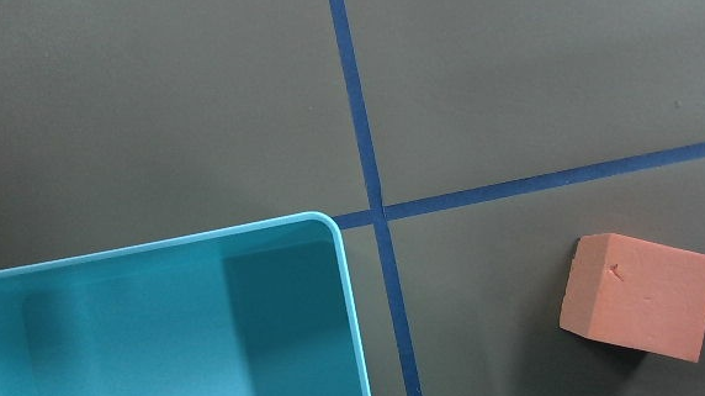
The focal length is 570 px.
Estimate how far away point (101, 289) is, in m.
0.387
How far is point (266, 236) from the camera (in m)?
0.313
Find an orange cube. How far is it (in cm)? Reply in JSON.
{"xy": [640, 294], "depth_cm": 32.1}
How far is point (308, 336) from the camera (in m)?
0.382
